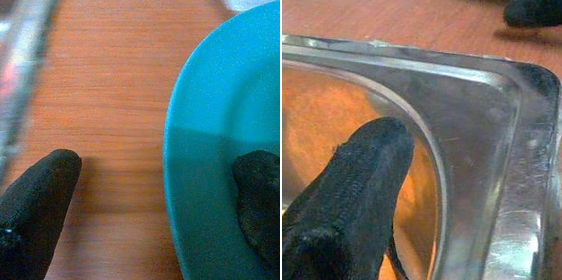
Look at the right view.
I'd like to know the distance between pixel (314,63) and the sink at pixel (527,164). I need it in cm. 13.8 centimetres
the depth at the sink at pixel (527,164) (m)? 0.148 metres
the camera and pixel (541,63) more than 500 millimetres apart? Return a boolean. false
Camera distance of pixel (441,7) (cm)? 27.5 centimetres
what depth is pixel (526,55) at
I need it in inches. 8.5 inches
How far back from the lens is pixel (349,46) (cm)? 23.2 centimetres
